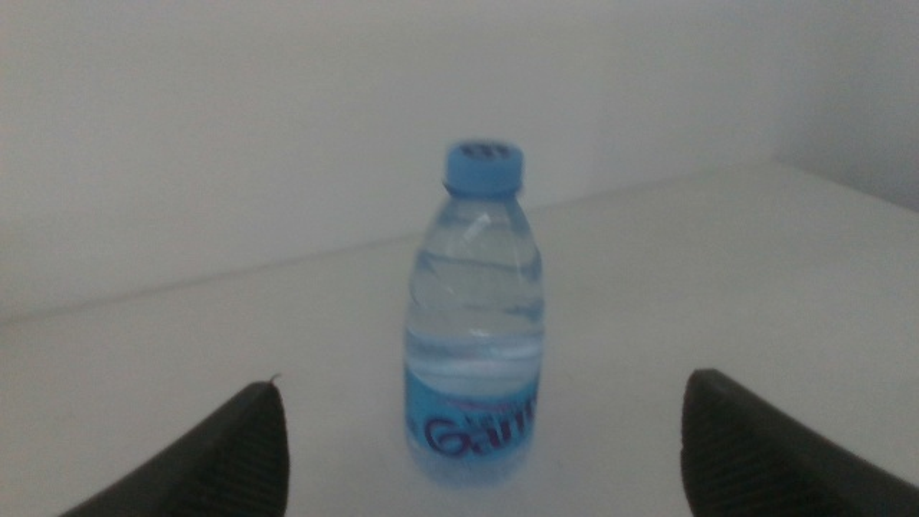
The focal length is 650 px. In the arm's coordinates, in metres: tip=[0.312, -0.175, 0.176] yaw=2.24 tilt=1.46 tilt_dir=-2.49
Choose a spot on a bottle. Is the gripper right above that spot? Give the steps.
Bottle: at (474, 320)
Spot straight below the gripper: below the image
Error right in the image ≈ 0.006 m
Error up in the image ≈ 0.128 m
Image right, in the arm's axes = (cos(yaw), sin(yaw)) = (cos(2.24), sin(2.24)) = (-0.620, 0.784)
Image up, in the arm's axes = (-sin(yaw), cos(yaw)) = (-0.784, -0.620)
Move = error right * image right + error up * image up = 0.006 * (-0.620, 0.784) + 0.128 * (-0.784, -0.620) = (-0.104, -0.075) m
Goal = tip + move = (0.312, -0.175) + (-0.104, -0.075) = (0.208, -0.250) m
Length of the move = sqrt((-0.104)^2 + (-0.075)^2) = 0.128 m
Lined up (within 0.02 m)? 0.128 >= 0.02, so no
